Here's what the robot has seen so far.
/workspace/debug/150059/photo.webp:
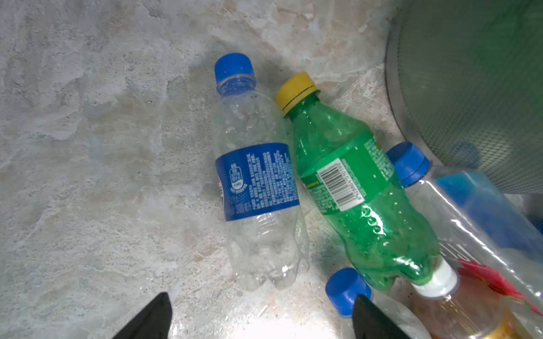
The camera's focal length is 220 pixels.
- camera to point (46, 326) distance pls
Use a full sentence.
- The z-distance from the camera to point (46, 326) is 16.0 centimetres.
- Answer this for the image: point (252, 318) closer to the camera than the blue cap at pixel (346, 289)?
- No
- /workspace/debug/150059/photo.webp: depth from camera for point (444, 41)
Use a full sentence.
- The distance from the camera to point (444, 41) is 15.9 centimetres.
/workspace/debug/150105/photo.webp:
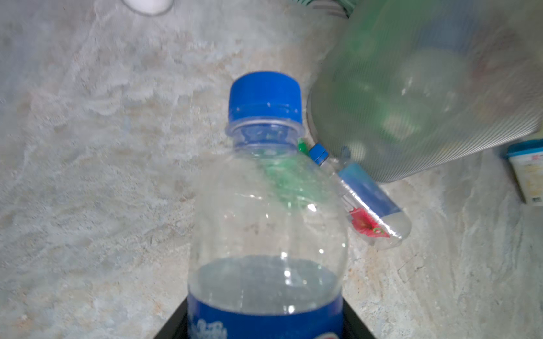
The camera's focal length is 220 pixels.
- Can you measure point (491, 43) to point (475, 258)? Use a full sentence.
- The segment joining point (491, 43) and point (475, 258) has a length of 36.2 centimetres.
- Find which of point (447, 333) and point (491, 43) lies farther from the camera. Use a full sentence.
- In terms of distance to the camera, between point (447, 333) and point (491, 43) the larger belongs to point (447, 333).
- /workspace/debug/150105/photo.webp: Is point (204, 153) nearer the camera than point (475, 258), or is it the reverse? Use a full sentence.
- Of point (204, 153) and point (475, 258), the one in front from the camera's view is point (204, 153).
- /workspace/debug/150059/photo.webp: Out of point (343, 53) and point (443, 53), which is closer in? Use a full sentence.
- Of point (343, 53) and point (443, 53), the camera is closer to point (443, 53).
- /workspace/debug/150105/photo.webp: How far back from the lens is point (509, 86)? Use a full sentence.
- Point (509, 86) lies at roughly 16.7 centimetres from the camera.
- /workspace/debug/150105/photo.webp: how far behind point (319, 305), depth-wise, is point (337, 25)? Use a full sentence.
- The depth of point (337, 25) minus the depth of point (319, 305) comes out to 41.3 centimetres.
